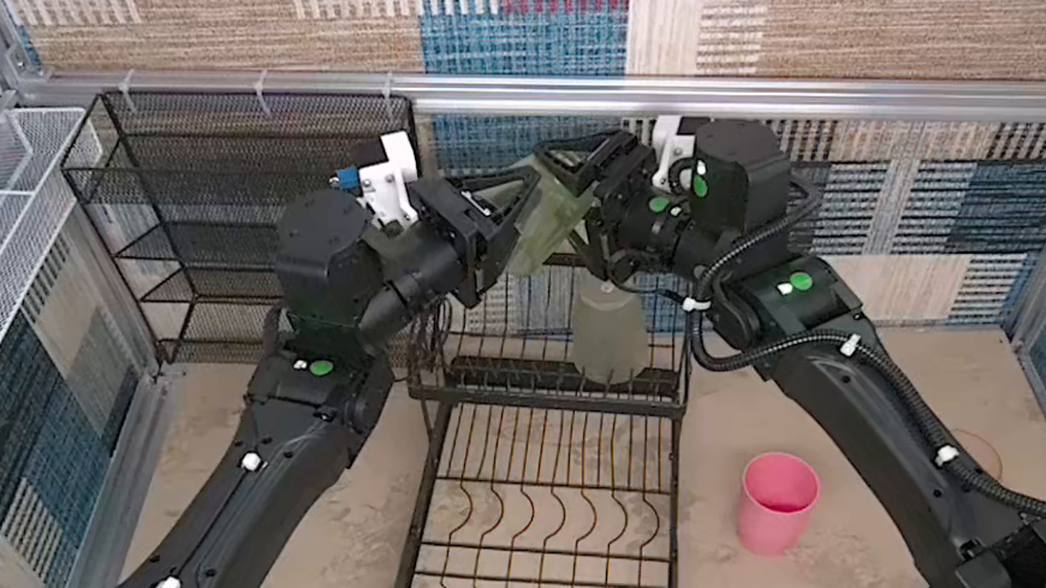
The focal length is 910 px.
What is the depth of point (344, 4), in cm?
91.0
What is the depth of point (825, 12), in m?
0.94
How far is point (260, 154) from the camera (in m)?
1.04
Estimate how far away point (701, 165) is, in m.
0.63
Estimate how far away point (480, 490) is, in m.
1.06
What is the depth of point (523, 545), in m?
1.02
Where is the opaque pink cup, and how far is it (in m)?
(776, 509), 0.934 m
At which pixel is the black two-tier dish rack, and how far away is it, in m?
(540, 535), 1.015 m
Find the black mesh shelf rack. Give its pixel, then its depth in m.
(177, 197), 1.085 m
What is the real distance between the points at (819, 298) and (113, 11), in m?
0.76
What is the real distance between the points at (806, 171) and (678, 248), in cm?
48.1
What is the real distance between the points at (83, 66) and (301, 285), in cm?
57.3
